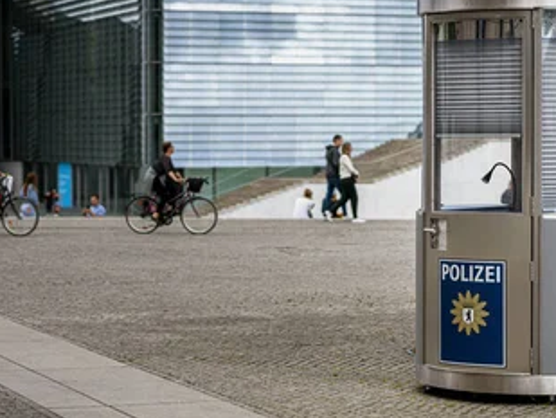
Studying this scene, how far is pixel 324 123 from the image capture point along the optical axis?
4973 centimetres

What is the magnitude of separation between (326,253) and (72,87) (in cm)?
3343

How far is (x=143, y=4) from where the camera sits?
159 feet

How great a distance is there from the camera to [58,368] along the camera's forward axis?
34.1 feet

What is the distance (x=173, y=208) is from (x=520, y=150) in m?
18.8

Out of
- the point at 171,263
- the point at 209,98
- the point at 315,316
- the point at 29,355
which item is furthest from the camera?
the point at 209,98

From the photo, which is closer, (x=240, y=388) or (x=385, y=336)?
(x=240, y=388)

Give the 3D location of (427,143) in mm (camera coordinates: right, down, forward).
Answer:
(889, -391, 9584)

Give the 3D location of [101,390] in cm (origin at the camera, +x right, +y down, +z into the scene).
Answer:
(-104, 106, 947)

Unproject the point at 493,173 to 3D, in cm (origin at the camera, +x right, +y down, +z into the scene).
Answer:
(127, -21, 951)

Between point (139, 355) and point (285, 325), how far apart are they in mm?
2171

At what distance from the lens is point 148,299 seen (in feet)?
50.1

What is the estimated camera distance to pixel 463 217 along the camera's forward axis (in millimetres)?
9291

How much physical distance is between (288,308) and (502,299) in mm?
5299

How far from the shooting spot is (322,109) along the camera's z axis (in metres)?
49.7

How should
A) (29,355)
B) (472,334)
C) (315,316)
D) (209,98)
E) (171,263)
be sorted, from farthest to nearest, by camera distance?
(209,98) → (171,263) → (315,316) → (29,355) → (472,334)

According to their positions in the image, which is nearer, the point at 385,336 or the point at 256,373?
the point at 256,373

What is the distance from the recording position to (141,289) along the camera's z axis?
16.5 m

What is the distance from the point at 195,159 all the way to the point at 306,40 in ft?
16.6

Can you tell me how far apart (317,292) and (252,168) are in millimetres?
32738

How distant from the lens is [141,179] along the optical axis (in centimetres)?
4910

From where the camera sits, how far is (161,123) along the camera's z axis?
158ft

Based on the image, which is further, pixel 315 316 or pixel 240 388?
pixel 315 316
